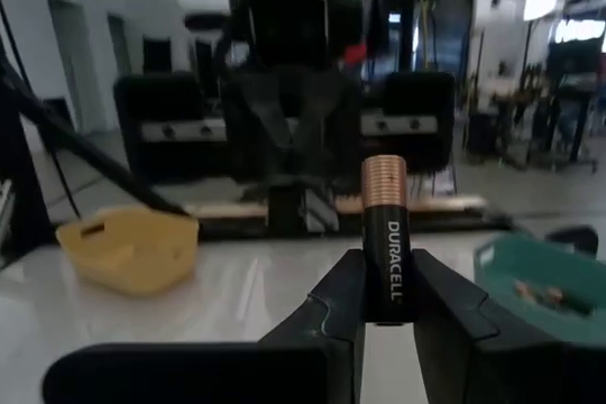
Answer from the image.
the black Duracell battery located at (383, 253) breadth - 0.013m
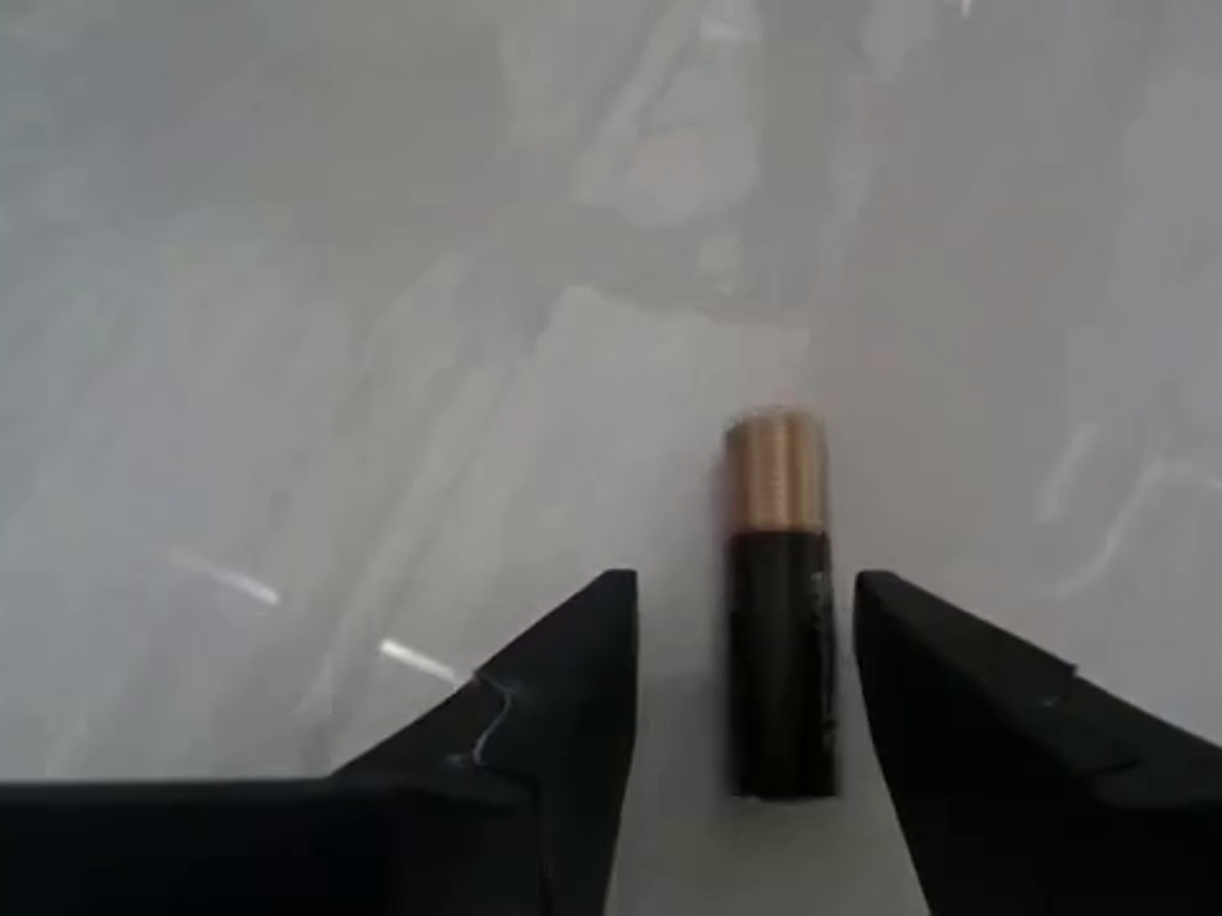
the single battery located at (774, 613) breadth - 0.014m
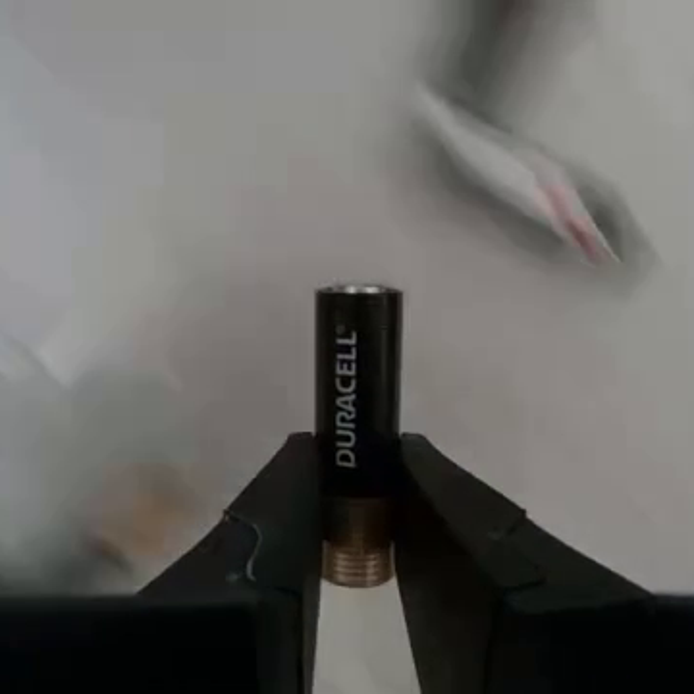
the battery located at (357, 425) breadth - 0.012m
